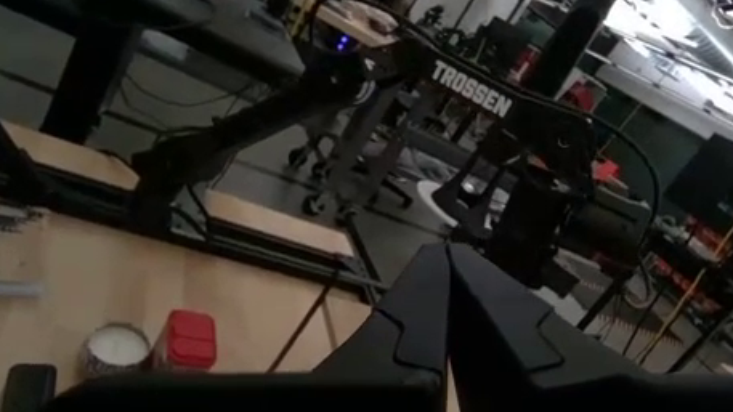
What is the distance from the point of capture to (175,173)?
28.03 inches

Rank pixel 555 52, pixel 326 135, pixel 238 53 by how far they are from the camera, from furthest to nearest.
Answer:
pixel 326 135, pixel 555 52, pixel 238 53

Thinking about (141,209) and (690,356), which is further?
(690,356)

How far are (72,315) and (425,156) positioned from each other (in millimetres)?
2555

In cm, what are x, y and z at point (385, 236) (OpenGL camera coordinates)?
(12.0, -18.1, -317.9)

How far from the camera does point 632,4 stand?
4.944m

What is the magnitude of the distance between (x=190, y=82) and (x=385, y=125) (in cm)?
126.1

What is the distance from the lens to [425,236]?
11.498 feet

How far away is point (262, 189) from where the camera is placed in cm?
281.9

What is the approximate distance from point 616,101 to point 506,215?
5264mm

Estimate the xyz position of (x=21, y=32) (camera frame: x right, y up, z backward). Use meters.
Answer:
(-1.872, 0.944, -2.865)

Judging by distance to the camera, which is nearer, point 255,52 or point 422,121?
point 255,52

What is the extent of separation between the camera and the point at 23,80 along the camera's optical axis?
245.9 cm

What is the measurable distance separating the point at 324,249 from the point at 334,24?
1.845m

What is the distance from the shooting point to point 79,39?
102.3 cm

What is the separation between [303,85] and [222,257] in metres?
0.331

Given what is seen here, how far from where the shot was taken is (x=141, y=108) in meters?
2.656

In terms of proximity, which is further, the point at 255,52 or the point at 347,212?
the point at 347,212

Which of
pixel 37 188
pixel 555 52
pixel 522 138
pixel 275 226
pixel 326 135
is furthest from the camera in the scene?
pixel 326 135

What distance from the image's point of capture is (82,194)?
73.8cm

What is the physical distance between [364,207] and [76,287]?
2.734 meters

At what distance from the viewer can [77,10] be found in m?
0.990

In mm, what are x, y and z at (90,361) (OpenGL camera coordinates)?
(-262, -147, -517)
